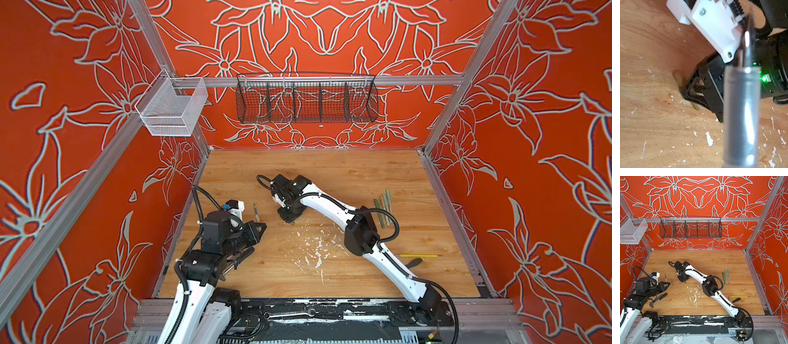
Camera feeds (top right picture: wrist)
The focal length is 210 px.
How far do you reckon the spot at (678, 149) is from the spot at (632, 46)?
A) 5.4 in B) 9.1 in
A
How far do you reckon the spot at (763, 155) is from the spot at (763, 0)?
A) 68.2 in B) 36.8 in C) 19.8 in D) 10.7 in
D
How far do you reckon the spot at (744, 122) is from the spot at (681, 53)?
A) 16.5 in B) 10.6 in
B
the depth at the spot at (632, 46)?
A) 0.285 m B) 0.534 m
A
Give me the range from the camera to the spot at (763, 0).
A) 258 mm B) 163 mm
B
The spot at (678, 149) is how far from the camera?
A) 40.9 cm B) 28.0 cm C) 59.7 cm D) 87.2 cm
B
